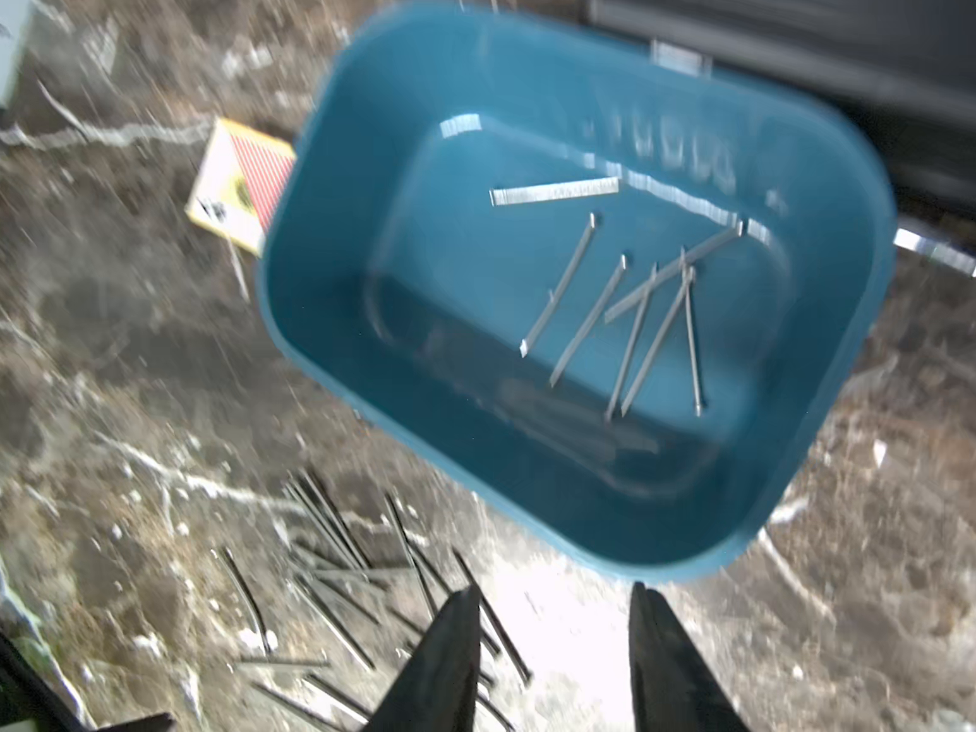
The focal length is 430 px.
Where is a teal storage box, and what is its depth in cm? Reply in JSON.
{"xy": [341, 171], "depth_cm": 22.5}
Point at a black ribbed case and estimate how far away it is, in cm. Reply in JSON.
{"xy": [932, 54], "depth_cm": 13.4}
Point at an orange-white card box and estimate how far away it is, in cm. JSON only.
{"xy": [243, 184], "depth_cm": 27.6}
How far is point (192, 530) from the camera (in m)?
0.294
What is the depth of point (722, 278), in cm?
20.1
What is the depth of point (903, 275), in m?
0.184
